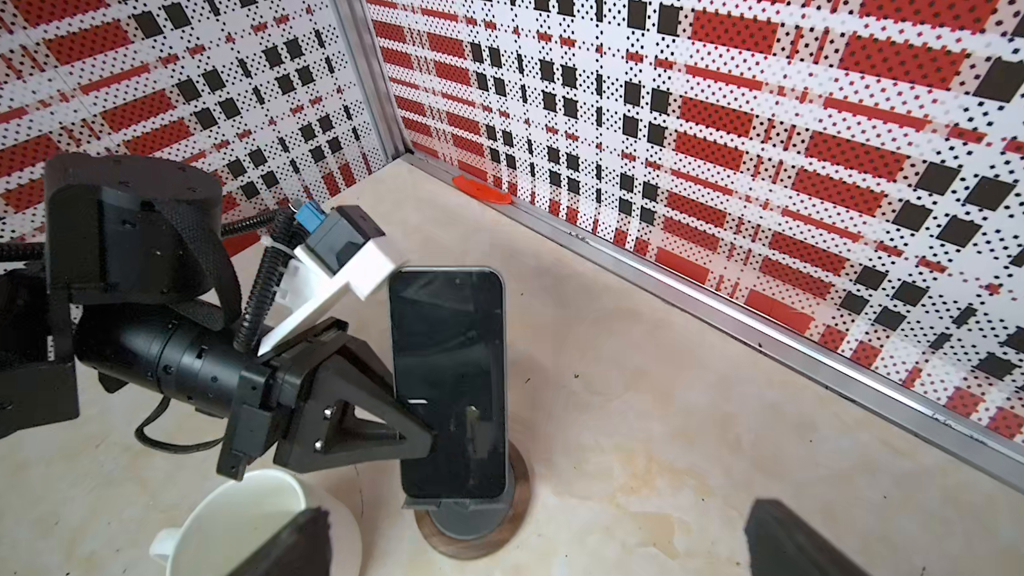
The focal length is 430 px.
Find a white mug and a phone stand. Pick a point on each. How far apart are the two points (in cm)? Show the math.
White mug: pixel (250, 508), depth ≈ 30.0 cm
Phone stand: pixel (468, 530), depth ≈ 32.6 cm
Difference in the image plane ≈ 15.1 cm
Depth difference = 32.6 - 30.0 = 2.6 cm
Straight-line distance = √(difference in the image plane² + depth difference²) = √(15.1² + 2.6²) = 15.3 cm
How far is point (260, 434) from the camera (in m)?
0.231
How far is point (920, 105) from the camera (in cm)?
29.7
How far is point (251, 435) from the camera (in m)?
0.230
